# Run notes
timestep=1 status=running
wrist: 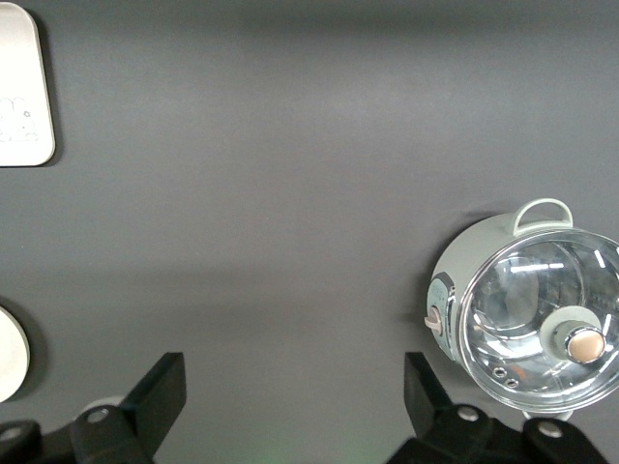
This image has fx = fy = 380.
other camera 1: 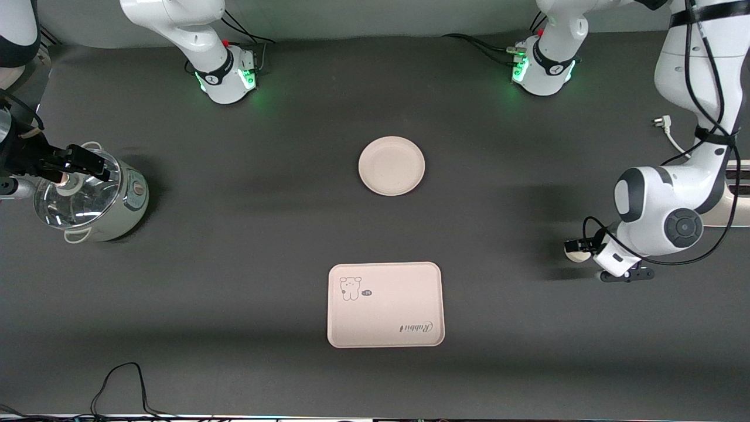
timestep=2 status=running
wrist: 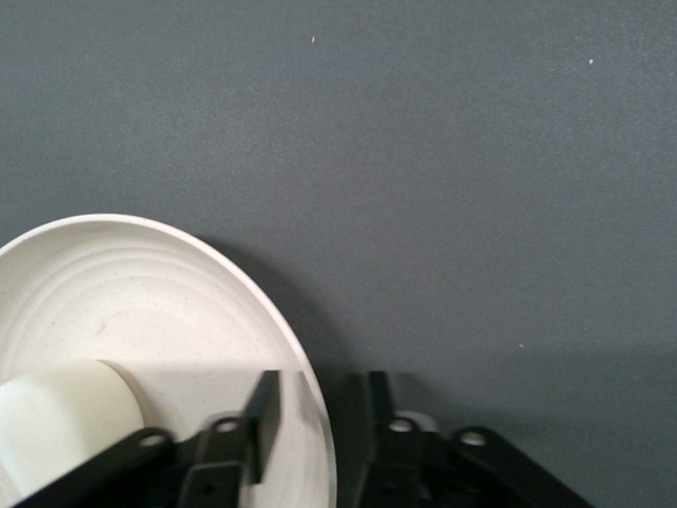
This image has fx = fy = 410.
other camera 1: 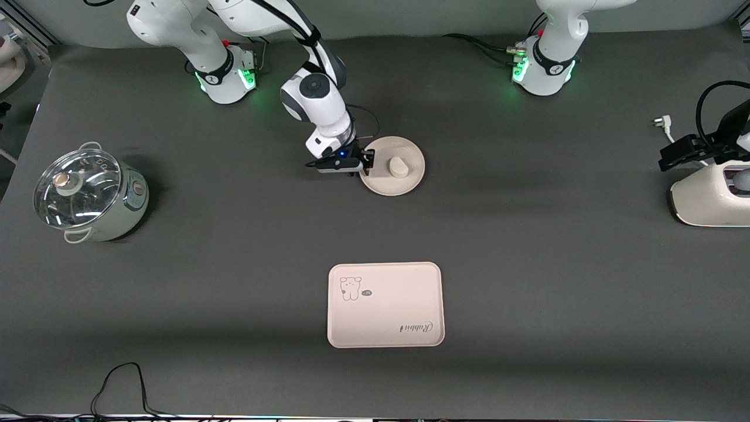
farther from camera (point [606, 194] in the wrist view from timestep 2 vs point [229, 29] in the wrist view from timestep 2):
Point [229, 29] in the wrist view from timestep 2
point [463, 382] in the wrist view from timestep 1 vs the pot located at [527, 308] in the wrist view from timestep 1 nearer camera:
The pot located at [527, 308] in the wrist view from timestep 1
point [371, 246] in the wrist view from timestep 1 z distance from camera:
22.8in
